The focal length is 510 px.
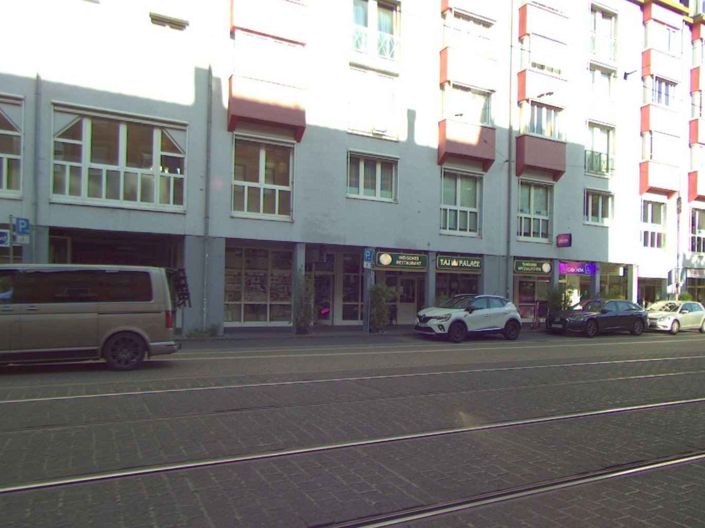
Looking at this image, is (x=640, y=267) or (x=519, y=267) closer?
(x=519, y=267)

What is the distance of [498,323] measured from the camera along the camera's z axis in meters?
18.6

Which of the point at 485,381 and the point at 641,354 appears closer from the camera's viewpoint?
the point at 485,381

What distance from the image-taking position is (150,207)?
606 inches

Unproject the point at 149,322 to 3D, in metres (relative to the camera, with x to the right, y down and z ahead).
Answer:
(-3.76, 1.04, 9.30)

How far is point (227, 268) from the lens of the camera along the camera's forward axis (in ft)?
63.8

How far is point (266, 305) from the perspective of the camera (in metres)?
20.2

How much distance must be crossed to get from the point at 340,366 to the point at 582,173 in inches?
794

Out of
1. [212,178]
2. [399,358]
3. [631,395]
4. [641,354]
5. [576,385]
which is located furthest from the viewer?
[212,178]

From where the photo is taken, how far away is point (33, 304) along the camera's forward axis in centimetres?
855

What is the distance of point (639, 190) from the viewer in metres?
26.4

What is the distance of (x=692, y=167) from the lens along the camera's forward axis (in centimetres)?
2823

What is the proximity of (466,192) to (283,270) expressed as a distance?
27.0 feet

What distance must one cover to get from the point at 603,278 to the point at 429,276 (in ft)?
48.8

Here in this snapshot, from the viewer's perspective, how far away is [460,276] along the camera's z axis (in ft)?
96.8

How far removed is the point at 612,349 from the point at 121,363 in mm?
11981

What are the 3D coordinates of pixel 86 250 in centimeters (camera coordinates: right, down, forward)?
(-1158, -55, 2189)

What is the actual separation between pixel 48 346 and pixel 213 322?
23.8ft

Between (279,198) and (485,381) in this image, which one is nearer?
(485,381)

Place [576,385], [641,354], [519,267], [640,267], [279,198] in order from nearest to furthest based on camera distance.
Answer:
[576,385] → [641,354] → [279,198] → [519,267] → [640,267]

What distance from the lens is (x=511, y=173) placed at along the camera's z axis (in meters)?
22.4

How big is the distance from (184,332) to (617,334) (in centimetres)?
1739

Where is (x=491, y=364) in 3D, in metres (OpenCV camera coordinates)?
(2.59, 1.80, 9.53)
